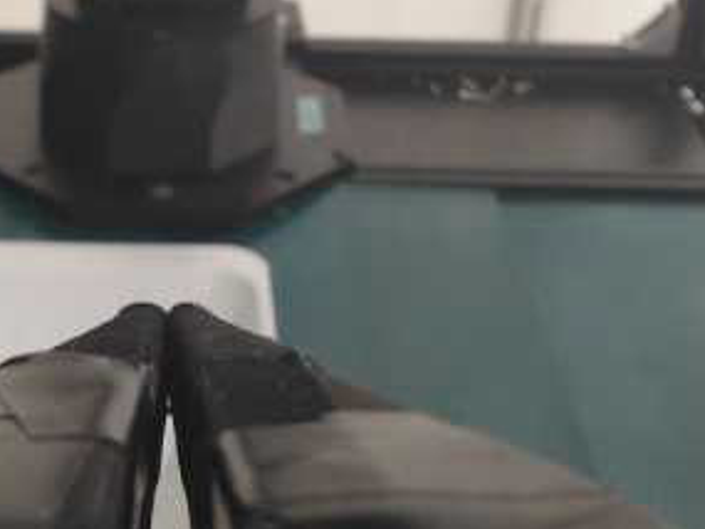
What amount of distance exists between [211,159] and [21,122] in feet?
0.376

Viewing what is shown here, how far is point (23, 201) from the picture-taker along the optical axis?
750 mm

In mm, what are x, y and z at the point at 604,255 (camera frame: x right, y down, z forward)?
(121, -4, 779)

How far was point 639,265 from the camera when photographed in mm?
774

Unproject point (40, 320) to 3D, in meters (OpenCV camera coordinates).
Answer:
(-0.106, 0.019, 0.528)

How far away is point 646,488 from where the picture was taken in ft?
2.052

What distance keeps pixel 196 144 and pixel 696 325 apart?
0.801 ft

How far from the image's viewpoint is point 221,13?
740 millimetres

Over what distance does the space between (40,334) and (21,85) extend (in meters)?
0.343

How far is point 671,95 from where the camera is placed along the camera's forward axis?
94.0cm

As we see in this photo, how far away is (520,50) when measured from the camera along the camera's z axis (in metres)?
0.930

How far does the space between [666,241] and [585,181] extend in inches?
2.15

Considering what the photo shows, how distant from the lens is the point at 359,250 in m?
0.758

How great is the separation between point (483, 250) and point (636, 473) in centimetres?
16.8

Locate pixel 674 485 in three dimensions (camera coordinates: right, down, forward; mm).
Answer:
(124, 86, 627)

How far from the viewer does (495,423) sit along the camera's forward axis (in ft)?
2.117

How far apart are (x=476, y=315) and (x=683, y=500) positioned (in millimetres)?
138

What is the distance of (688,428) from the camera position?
661mm
